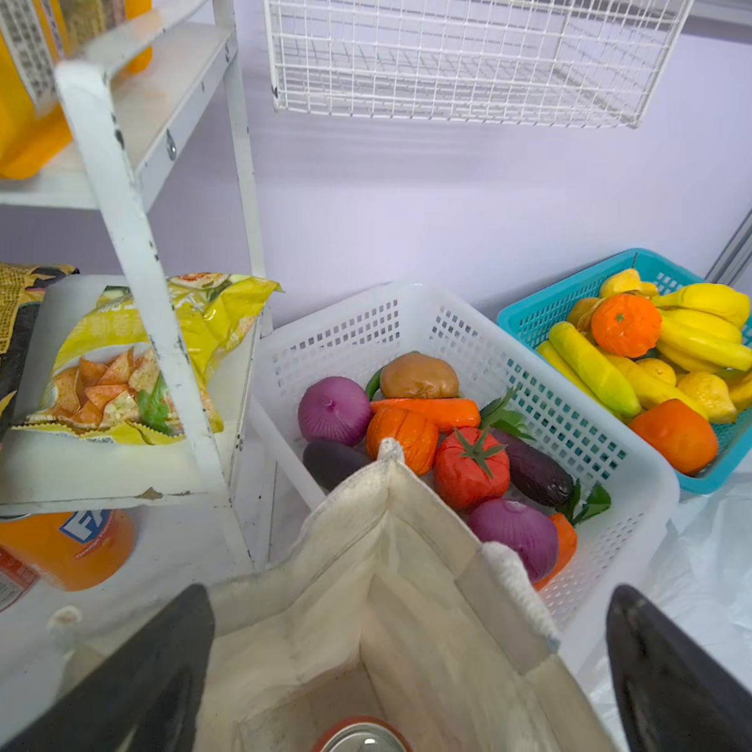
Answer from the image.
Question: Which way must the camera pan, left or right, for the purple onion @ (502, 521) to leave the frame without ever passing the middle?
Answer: left

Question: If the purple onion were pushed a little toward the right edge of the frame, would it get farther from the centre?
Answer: yes

